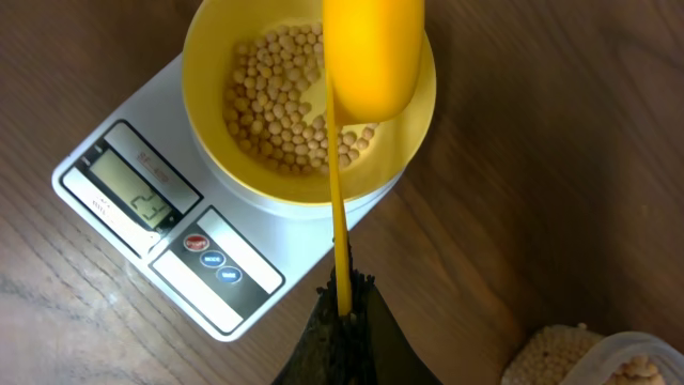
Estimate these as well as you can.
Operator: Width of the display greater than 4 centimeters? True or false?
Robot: False
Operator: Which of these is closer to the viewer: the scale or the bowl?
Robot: The bowl
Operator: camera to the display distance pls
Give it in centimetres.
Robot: 21 centimeters
